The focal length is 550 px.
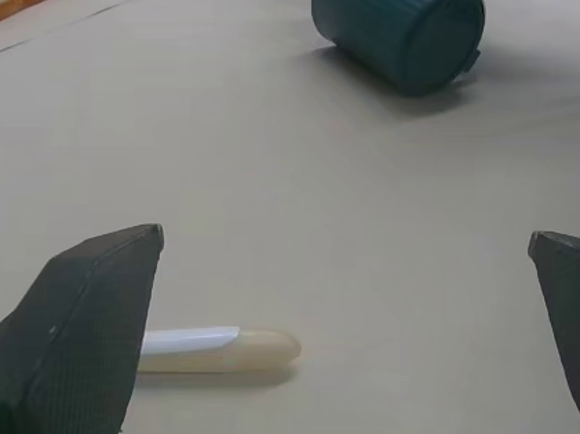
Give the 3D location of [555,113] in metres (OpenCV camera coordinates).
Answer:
(0.168, -0.066, 0.337)

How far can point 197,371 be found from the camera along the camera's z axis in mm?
169

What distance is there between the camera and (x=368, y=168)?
0.271m

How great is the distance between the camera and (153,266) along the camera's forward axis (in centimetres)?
9.7

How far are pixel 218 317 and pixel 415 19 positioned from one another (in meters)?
0.210

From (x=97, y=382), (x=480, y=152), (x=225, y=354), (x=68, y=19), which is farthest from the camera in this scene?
(x=68, y=19)

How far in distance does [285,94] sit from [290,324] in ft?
0.575

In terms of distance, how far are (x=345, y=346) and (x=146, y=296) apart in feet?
0.342

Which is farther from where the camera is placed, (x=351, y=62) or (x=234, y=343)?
(x=351, y=62)

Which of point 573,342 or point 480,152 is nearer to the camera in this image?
point 573,342

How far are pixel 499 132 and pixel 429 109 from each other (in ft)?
0.142

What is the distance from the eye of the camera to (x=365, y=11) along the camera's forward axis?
330 mm

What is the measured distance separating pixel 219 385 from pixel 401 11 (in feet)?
0.781

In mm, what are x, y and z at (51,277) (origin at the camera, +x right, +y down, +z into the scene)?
(-31, 8, 73)

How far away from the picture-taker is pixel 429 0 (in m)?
0.303

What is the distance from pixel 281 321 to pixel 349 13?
0.225 meters

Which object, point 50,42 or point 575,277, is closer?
point 575,277

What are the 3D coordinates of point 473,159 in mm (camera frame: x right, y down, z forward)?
(98, -31, 287)

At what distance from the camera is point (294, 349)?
17.1 cm

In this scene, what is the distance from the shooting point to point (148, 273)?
95 millimetres

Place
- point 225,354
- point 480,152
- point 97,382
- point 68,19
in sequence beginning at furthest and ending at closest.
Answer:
point 68,19
point 480,152
point 225,354
point 97,382

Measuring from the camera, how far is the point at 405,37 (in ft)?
1.020

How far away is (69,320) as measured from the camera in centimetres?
6.5
